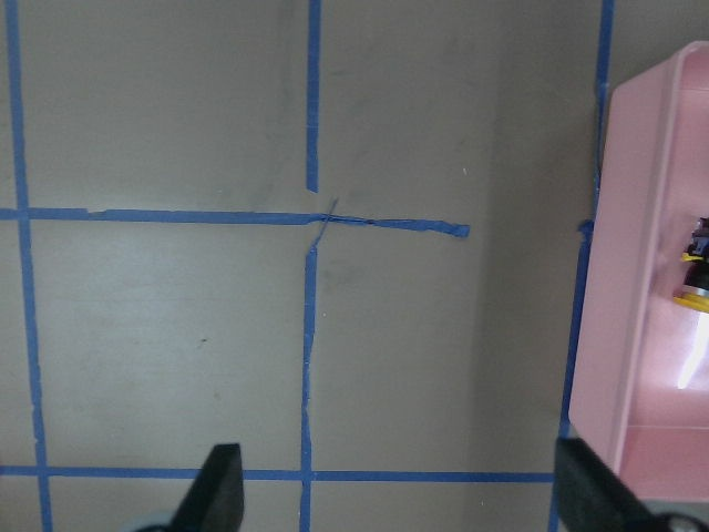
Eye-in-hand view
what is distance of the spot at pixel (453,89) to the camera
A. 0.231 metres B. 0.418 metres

B. 0.418 metres

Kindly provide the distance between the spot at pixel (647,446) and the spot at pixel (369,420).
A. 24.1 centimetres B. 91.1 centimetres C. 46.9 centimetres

A. 24.1 centimetres

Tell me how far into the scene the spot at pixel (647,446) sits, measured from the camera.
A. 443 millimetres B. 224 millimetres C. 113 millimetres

A. 443 millimetres

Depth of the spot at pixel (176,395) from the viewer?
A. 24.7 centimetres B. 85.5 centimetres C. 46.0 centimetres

C. 46.0 centimetres

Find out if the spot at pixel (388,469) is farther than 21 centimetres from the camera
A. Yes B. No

A. Yes

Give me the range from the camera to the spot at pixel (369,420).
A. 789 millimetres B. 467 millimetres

B. 467 millimetres

